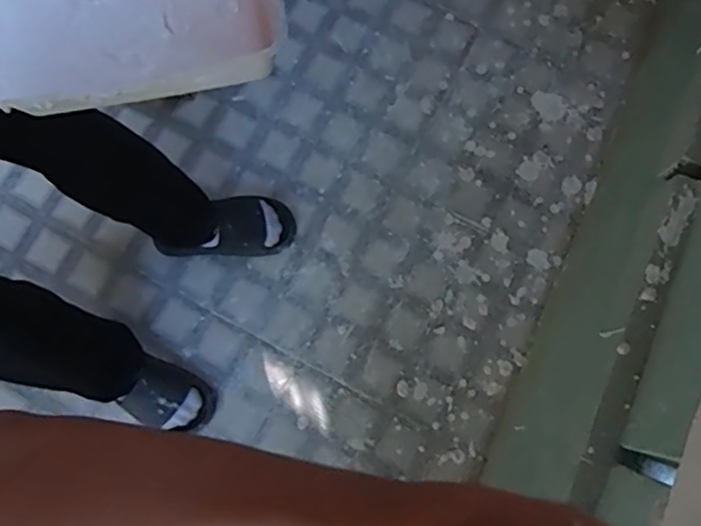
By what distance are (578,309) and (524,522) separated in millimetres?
957

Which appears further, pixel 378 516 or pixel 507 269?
pixel 507 269

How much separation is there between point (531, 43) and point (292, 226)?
0.641m

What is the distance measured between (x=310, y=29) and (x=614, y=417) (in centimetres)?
101.3

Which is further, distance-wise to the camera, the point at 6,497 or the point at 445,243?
the point at 445,243

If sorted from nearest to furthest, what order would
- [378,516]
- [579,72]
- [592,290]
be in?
[378,516], [592,290], [579,72]

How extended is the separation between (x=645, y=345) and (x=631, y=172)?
0.650 metres

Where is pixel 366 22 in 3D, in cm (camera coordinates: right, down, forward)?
(3.7, -51.9, 130.8)

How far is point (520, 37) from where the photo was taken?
4.207 feet

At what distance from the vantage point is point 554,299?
1.176 meters

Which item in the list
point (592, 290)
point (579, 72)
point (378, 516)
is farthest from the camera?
point (579, 72)

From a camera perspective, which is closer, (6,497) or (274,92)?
(6,497)

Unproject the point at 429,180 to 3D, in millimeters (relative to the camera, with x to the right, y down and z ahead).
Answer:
(163, -171, 1247)

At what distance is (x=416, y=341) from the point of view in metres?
1.199

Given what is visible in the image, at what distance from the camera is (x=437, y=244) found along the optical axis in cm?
122.7

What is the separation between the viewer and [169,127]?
1.276 m

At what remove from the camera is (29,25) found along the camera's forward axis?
0.358 m

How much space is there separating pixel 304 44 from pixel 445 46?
30.1 cm

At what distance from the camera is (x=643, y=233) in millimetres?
1134

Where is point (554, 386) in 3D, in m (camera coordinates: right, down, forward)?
(0.387, 0.232, 1.136)

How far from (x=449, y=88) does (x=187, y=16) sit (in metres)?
0.980

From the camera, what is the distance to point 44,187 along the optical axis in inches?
49.64

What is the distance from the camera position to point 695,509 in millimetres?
417
